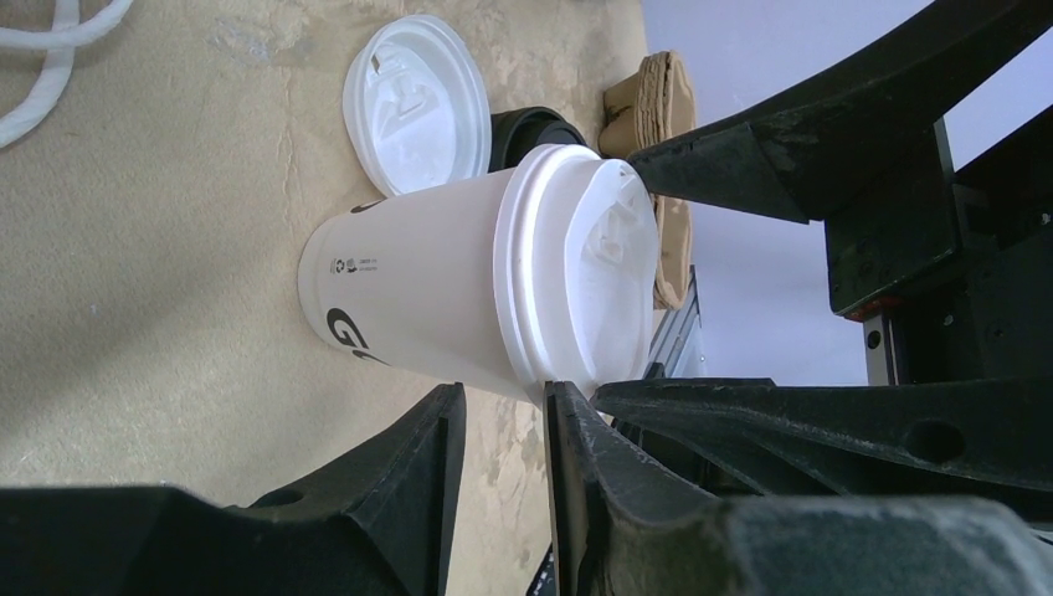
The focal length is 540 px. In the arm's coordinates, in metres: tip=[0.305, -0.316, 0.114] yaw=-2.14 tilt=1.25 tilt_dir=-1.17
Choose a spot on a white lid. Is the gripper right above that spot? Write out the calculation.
White lid: at (415, 92)
Where the gripper would land: (506, 393)
Error right in the image: about 0.057 m, ignoring height (the point only appears left of the landing spot because of the viewpoint)
Error up in the image: about 0.133 m
Image right, in the arm's axes = (cos(yaw), sin(yaw)) = (cos(-2.14), sin(-2.14)) = (-0.539, -0.842)
Image up, in the arm's axes = (-sin(yaw), cos(yaw)) = (0.842, -0.539)
Move = error right * image right + error up * image up = 0.057 * (-0.539, -0.842) + 0.133 * (0.842, -0.539) = (0.081, -0.120) m
Target = tip + move = (0.305, -0.316) + (0.081, -0.120) = (0.386, -0.436) m
Distance to move = sqrt(0.081^2 + (-0.120)^2) = 0.145 m
Lined up (within 0.02 m)? 0.145 >= 0.02, so no
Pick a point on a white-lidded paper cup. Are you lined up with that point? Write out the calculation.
White-lidded paper cup: at (477, 279)
Where the gripper would land: (506, 393)
Error right in the image: about -0.003 m
Error up in the image: about 0.033 m
Image right, in the arm's axes = (cos(yaw), sin(yaw)) = (cos(-2.14), sin(-2.14)) = (-0.539, -0.842)
Image up, in the arm's axes = (-sin(yaw), cos(yaw)) = (0.842, -0.539)
Move = error right * image right + error up * image up = -0.003 * (-0.539, -0.842) + 0.033 * (0.842, -0.539) = (0.029, -0.015) m
Target = tip + move = (0.305, -0.316) + (0.029, -0.015) = (0.334, -0.331) m
Distance to move = sqrt(0.029^2 + (-0.015)^2) = 0.033 m
Lined up (within 0.02 m)? 0.033 >= 0.02, so no
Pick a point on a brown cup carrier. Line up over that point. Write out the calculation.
Brown cup carrier: at (648, 104)
Where the gripper would land: (506, 393)
Error right in the image: about 0.275 m
Error up in the image: about 0.203 m
Image right, in the arm's axes = (cos(yaw), sin(yaw)) = (cos(-2.14), sin(-2.14)) = (-0.539, -0.842)
Image up, in the arm's axes = (-sin(yaw), cos(yaw)) = (0.842, -0.539)
Move = error right * image right + error up * image up = 0.275 * (-0.539, -0.842) + 0.203 * (0.842, -0.539) = (0.023, -0.341) m
Target = tip + move = (0.305, -0.316) + (0.023, -0.341) = (0.328, -0.657) m
Distance to move = sqrt(0.023^2 + (-0.341)^2) = 0.342 m
Already lined up (within 0.02 m)? 0.342 >= 0.02, so no
